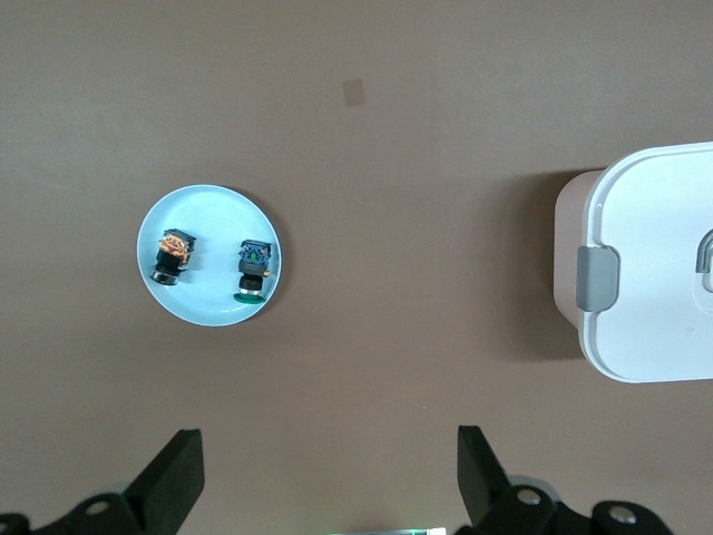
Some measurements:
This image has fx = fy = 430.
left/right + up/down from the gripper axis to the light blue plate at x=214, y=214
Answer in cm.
17.7 centimetres left and 10.2 centimetres up
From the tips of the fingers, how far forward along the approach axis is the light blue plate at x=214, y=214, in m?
0.397 metres
